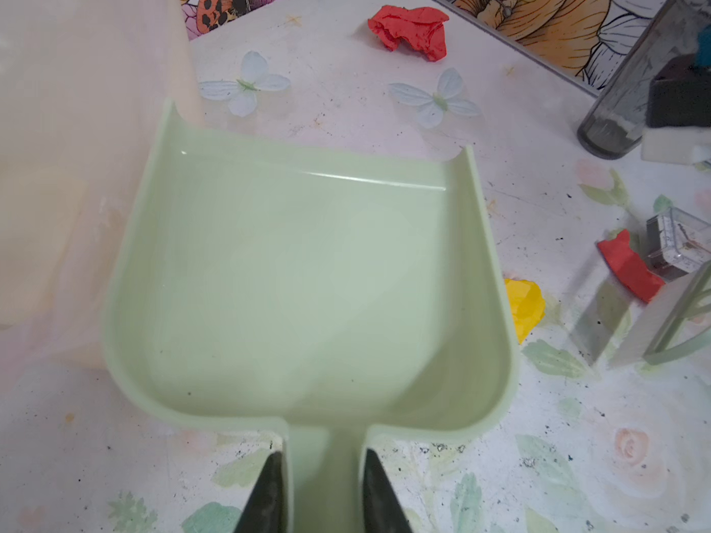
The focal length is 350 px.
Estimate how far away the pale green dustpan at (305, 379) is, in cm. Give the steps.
Real size: about 13.6 cm
Edges: (287, 524), (336, 151)
Size in the image = sqrt((336 - 287)^2 + (524 - 151)^2) = 376 px
Depth = focal length * real size / size in the image = 350 * 13.6 / 376 = 12.7 cm
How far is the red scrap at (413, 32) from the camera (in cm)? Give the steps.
Real size: about 10.0 cm
Edges: (371, 30), (443, 35)
Size in the image = sqrt((443 - 371)^2 + (35 - 30)^2) = 72 px
Depth = focal length * real size / size in the image = 350 * 10.0 / 72 = 48.6 cm
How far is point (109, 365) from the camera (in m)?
0.086
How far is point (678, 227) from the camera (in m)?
0.327
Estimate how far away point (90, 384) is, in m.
0.269
